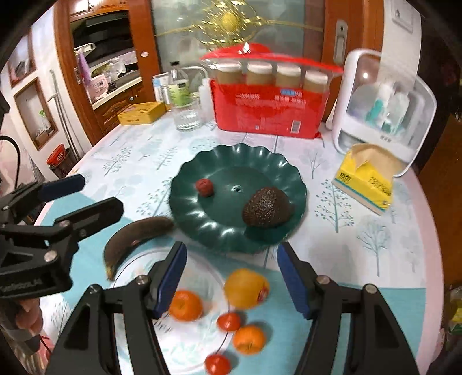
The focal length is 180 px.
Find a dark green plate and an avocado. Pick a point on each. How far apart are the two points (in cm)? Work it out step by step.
Dark green plate: at (239, 170), depth ~ 35.3 cm
Avocado: at (268, 208), depth ~ 23.8 cm
Gap in the image plane ~ 7.9 cm
Depth gap = 35.3 - 23.8 = 11.5 cm
Total distance = sqrt(gap in the image plane**2 + depth gap**2) = sqrt(7.9**2 + 11.5**2) = 14.0 cm
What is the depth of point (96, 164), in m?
0.419
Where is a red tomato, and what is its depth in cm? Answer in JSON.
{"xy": [228, 322], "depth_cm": 17.3}
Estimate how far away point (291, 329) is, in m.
0.178
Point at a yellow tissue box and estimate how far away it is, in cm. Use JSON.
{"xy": [140, 113], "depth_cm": 51.2}
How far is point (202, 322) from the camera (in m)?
0.191
